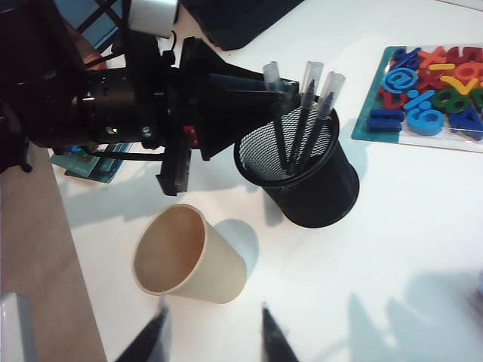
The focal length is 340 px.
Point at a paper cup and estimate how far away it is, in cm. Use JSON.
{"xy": [183, 258], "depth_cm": 33.5}
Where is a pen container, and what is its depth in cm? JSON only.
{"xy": [315, 196], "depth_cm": 28.5}
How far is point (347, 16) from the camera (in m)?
0.459
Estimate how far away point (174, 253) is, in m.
0.326
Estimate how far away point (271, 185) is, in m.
0.261
